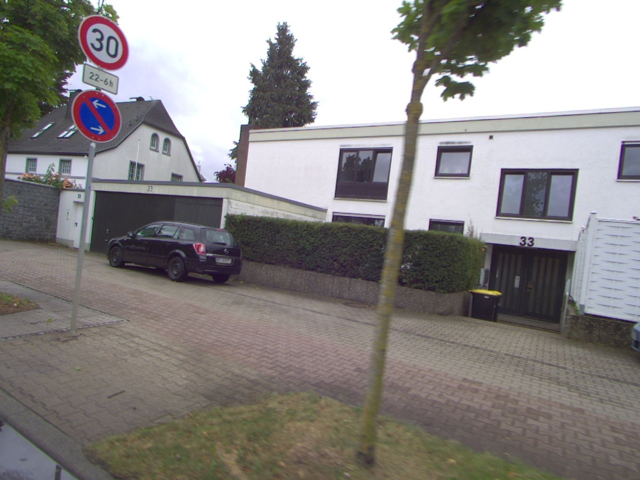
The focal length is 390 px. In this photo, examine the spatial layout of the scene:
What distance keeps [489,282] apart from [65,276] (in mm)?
13062

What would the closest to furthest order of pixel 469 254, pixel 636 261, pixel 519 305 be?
pixel 636 261, pixel 469 254, pixel 519 305

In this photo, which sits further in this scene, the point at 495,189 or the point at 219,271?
the point at 495,189

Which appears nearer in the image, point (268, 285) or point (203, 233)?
point (203, 233)

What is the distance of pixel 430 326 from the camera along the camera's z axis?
7.64 meters

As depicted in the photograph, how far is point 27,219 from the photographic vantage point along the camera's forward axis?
55.6 feet

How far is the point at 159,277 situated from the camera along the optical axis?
34.3ft

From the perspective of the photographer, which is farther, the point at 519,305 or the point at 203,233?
the point at 519,305

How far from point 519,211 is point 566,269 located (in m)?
2.39

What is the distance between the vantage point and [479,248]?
11.1 metres

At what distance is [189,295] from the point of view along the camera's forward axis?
8146 millimetres

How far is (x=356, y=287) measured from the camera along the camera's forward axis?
10078 mm

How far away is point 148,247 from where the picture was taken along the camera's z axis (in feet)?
34.6

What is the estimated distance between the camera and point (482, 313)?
10.2 m

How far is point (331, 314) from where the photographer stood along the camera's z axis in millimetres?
7962

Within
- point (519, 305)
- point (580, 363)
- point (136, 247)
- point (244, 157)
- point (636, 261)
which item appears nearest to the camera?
point (580, 363)

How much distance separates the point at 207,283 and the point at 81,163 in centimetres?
2151

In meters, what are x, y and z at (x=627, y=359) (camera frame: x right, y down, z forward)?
(5.22, 1.95, 6.65)

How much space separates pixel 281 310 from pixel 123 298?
292cm

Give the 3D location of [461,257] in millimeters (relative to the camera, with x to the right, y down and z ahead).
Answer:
(3228, 386, 9027)

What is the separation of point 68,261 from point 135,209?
416cm

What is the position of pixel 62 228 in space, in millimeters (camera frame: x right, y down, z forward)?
(-11622, -485, 17839)

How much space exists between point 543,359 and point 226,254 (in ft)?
24.0
